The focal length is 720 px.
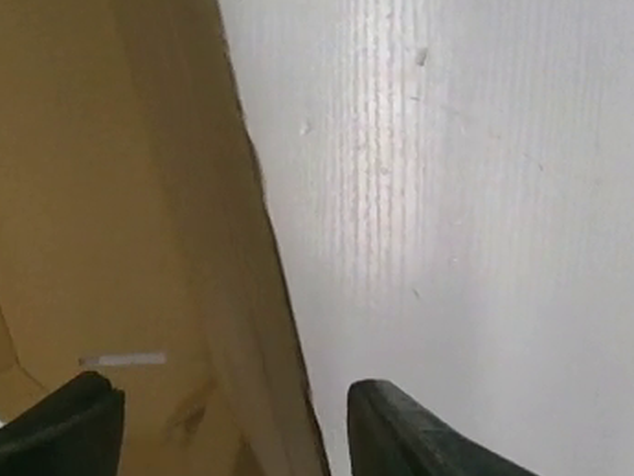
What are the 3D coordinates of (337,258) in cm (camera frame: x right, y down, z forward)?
(0.9, 1.0, 34.4)

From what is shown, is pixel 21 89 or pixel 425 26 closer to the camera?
pixel 21 89

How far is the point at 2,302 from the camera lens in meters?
0.329

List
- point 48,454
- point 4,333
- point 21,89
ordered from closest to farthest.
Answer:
point 48,454, point 21,89, point 4,333

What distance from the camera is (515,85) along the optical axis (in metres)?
0.344

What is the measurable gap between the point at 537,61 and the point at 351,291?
133 mm

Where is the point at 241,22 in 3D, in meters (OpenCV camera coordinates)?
(-0.036, -0.100, 0.343)

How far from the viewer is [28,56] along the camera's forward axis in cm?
29.8

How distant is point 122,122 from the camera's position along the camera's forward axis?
29.8 centimetres

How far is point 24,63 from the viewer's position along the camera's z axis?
0.299 metres

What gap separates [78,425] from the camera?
4.28 inches

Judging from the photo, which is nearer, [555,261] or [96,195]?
[96,195]

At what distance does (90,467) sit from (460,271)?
251mm

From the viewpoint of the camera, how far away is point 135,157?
0.302m

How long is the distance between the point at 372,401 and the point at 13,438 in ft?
0.199

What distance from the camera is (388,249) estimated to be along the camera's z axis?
0.344 meters

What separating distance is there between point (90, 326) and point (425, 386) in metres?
0.159

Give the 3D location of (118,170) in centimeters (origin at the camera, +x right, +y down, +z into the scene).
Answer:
(-8.5, -2.9, 30.5)

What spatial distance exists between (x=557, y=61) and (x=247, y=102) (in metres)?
0.142

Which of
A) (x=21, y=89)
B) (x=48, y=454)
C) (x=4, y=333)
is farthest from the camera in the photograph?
(x=4, y=333)

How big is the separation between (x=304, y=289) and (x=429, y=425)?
23.3 centimetres

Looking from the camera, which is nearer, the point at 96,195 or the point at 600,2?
the point at 96,195

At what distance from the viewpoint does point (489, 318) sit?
1.130ft
